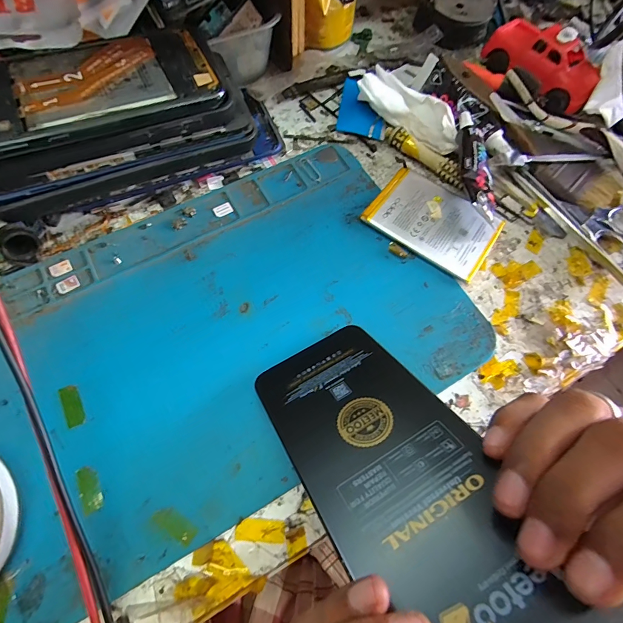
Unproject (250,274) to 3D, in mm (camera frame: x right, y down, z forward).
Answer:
(-40, -24, 235)

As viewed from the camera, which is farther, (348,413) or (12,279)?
(12,279)

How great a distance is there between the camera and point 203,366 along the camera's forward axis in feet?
0.704

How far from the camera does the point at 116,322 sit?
222 millimetres

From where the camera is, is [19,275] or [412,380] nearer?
[412,380]

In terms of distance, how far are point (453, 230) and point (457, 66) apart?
148mm

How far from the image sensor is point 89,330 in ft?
0.718

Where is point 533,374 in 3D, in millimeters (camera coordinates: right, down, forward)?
(136, 39, 217)

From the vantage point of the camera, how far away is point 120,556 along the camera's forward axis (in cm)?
17.5

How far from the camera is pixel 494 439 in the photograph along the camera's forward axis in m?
0.135

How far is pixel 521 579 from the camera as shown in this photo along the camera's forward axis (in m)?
0.109

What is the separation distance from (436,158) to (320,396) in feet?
0.663

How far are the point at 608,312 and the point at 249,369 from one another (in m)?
0.240

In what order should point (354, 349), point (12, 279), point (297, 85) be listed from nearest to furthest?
point (354, 349), point (12, 279), point (297, 85)

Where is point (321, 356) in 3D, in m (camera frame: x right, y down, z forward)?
(0.006, 0.026, 0.204)

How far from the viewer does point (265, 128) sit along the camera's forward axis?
0.924ft

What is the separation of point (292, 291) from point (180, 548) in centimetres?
15.2

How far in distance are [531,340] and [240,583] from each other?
0.216 metres

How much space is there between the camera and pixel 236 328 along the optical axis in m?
0.222

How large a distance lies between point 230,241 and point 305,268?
55mm

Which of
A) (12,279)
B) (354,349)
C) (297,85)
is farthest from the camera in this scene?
(297,85)

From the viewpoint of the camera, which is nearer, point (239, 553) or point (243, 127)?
point (239, 553)

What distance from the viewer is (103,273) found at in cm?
23.2
